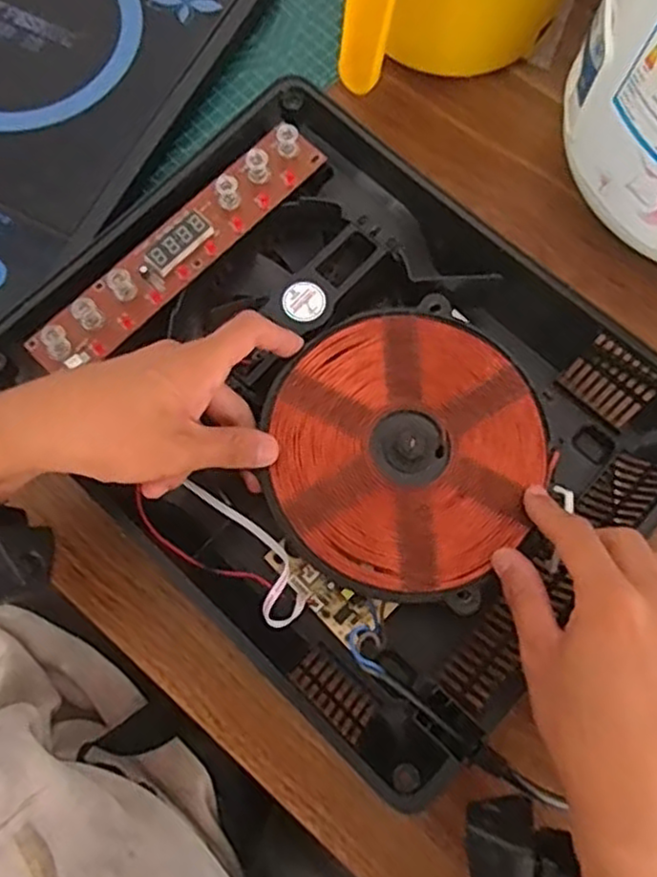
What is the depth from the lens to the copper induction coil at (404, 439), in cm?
38.4
